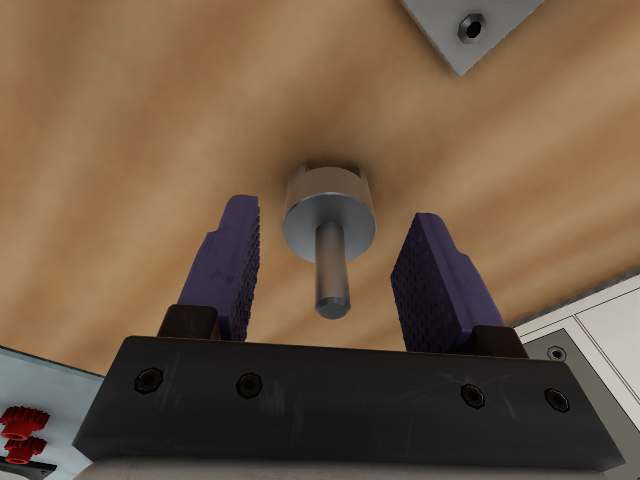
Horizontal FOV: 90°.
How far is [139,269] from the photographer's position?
0.196 meters

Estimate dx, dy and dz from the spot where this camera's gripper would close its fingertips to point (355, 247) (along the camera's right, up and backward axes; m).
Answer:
(0.011, -0.003, -0.010)

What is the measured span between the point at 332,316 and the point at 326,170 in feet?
0.201

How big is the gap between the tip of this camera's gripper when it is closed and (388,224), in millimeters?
54

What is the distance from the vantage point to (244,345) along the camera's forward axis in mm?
65

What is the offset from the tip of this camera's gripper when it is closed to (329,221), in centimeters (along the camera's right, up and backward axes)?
(-0.1, 0.8, 0.0)

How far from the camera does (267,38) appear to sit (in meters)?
0.115

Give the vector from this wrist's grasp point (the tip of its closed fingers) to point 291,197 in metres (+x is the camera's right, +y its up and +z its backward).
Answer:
(-0.017, 0.018, -0.002)

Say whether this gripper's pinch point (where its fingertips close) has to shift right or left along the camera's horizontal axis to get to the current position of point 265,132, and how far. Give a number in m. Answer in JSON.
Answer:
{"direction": "left", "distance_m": 0.028}

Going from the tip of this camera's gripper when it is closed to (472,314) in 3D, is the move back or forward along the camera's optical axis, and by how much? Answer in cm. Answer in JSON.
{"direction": "back", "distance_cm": 4.5}

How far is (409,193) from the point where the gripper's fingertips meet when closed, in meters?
0.055

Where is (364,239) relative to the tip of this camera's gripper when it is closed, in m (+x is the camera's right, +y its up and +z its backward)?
(0.014, 0.001, -0.007)

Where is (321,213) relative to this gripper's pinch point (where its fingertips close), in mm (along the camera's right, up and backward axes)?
(-4, 11, 3)

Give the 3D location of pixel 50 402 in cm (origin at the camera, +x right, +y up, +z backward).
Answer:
(-27.6, -16.7, -32.7)

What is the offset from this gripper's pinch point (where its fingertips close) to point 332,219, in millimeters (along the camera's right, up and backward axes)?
(0, 9, 1)

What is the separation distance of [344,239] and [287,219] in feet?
0.081

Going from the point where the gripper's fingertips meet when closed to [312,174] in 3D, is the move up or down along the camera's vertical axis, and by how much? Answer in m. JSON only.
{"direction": "up", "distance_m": 0.028}

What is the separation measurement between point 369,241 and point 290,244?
0.113ft

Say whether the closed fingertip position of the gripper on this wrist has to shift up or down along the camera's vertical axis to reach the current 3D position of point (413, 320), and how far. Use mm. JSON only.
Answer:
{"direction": "down", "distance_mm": 28}

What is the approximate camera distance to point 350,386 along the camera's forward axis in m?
0.061
